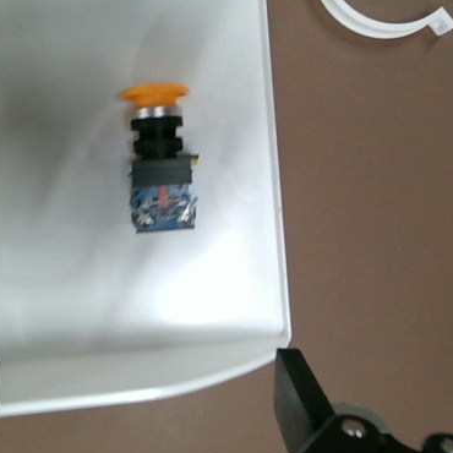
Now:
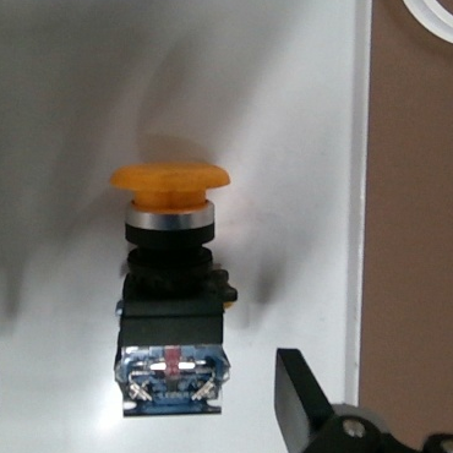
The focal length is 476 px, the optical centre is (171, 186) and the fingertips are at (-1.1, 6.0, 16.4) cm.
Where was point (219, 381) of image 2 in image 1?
[192, 208]
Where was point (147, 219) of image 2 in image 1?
[143, 112]
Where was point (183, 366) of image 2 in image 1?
[170, 199]
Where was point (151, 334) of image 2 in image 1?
[150, 180]
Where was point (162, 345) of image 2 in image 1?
[157, 186]
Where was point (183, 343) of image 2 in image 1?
[169, 184]
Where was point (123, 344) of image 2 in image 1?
[134, 187]
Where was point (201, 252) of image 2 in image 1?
[176, 134]
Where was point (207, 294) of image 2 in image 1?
[181, 155]
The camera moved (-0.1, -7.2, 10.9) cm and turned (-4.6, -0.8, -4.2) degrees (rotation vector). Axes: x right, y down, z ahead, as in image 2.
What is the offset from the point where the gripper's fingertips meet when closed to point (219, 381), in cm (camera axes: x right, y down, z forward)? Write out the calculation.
Same point in image 1: (192, 208)
Lens distortion: small
Corrected for the turn = (192, 208) rotated by (4.6, 0.8, 4.2) degrees = (198, 172)
Parallax in y = 172 - 381 = -209 px
Pixels from centre = 172 - 186 = -14 px
Depth = (focal length * move down - pixels from centre * move ahead) / parallax = (476 * (-7.2) - (-14) * 10.9) / (-209) = (-3427.2 - (-152.6)) / (-209) = -3274.6 / (-209) = 15.7 cm
Right of the camera = (x - centre x) * depth / focal length = (219 - 171) * 15.7 / 476 = 1.6 cm
Down from the camera = (y - centre y) * depth / focal length = (381 - 186) * 15.7 / 476 = 6.4 cm
Offset = (right, down, depth) - fingertips = (1.6, 6.4, 15.7) - (-1.1, 6.0, 16.4) = (2.7, 0.4, -0.7) cm
Is that point where the fingertips would close? maybe
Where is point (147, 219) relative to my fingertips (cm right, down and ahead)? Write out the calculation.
Same point in image 1: (143, 112)
Lens distortion: small
Corrected for the turn = (143, 112) rotated by (4.6, 0.8, 4.2) degrees = (156, 71)
Parallax in y = 71 - 219 = -148 px
Pixels from centre = 71 - 186 = -115 px
Depth = (focal length * move down - pixels from centre * move ahead) / parallax = (476 * (-7.2) - (-115) * 10.9) / (-148) = (-3427.2 - (-1253.5)) / (-148) = -2173.7 / (-148) = 14.7 cm
Right of the camera = (x - centre x) * depth / focal length = (147 - 171) * 14.7 / 476 = -0.7 cm
Down from the camera = (y - centre y) * depth / focal length = (219 - 186) * 14.7 / 476 = 1.0 cm
Offset = (right, down, depth) - fingertips = (-0.7, 1.0, 14.7) - (-1.1, 6.0, 16.4) = (0.4, -5.0, -1.7) cm
Is that point where the fingertips would close? no
